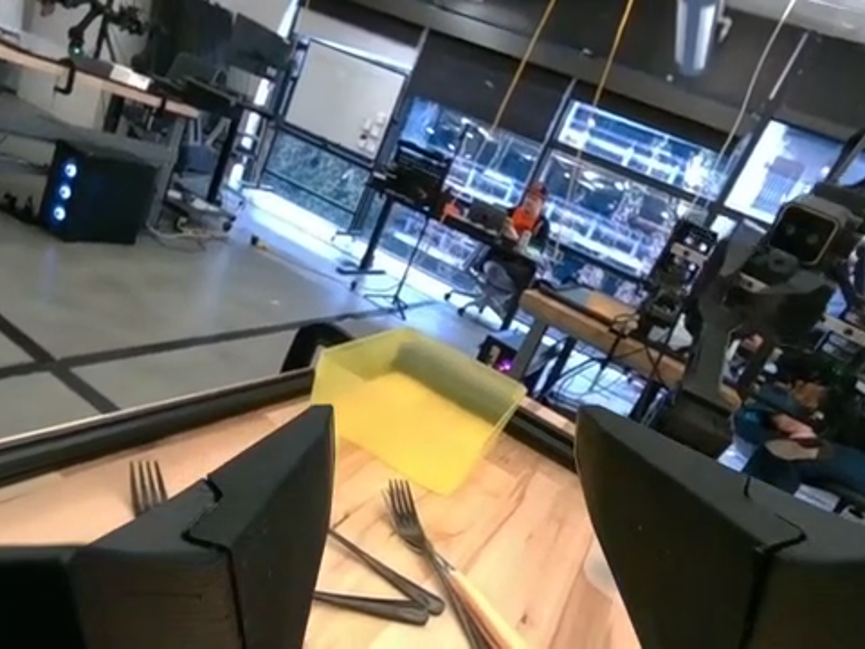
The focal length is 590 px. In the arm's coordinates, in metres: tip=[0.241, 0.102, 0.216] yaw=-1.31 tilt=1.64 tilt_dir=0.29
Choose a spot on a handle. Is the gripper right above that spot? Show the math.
Handle: at (402, 612)
Going straight down, the gripper lands: below the image
Gap right in the image ≈ 0.083 m
Gap up in the image ≈ 0.221 m
Image right, in the arm's axes = (cos(yaw), sin(yaw)) = (cos(-1.31), sin(-1.31)) = (0.258, -0.966)
Image up, in the arm's axes = (-sin(yaw), cos(yaw)) = (0.966, 0.258)
Move = gap right · image right + gap up · image up = 0.083 · (0.258, -0.966) + 0.221 · (0.966, 0.258) = (0.235, -0.023) m
Target = tip + move = (0.241, 0.102) + (0.235, -0.023) = (0.476, 0.079) m
Length of the move = √(0.235² + (-0.023)²) = 0.236 m
Lined up (within 0.02 m)? 0.236 ≥ 0.02, so no
